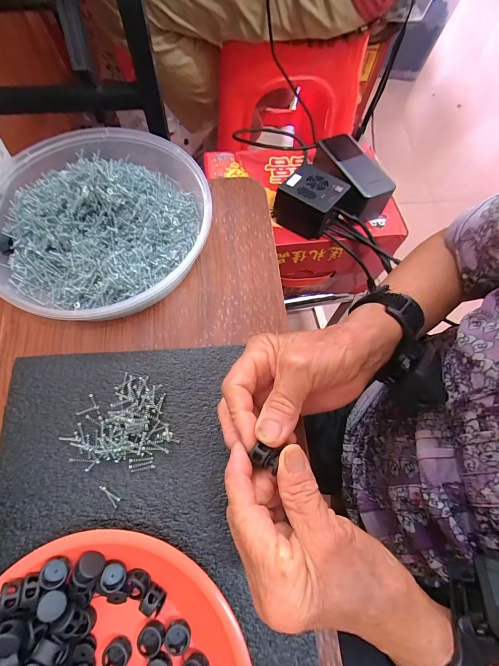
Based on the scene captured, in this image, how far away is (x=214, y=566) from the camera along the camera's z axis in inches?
7.95

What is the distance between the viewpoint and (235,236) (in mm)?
362

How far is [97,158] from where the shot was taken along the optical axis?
365mm

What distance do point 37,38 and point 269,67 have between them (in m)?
0.80

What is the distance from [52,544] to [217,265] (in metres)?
0.29

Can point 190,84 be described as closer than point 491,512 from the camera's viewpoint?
No

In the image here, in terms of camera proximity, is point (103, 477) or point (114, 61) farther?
point (114, 61)

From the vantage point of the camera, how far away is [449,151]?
150.9 cm

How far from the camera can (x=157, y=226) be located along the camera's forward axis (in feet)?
1.08

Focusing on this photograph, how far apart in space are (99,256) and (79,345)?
0.09 m

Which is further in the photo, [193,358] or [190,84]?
[190,84]

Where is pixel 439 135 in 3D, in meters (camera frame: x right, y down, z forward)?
(0.800, -0.817, 1.457)

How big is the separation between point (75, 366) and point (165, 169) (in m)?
0.25

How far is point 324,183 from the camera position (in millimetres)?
442

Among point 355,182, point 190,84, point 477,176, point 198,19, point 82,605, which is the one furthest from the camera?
point 477,176

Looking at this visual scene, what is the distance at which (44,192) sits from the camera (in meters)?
0.31

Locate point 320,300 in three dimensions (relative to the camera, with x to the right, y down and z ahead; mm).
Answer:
(131, -54, 599)

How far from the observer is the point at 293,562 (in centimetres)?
13.2

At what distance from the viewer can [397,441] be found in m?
0.28

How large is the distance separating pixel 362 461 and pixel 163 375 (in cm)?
22.0

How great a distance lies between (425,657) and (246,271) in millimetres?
319

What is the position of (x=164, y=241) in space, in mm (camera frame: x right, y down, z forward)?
(-93, -92, 326)

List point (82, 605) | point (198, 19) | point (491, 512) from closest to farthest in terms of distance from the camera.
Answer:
point (82, 605) < point (491, 512) < point (198, 19)
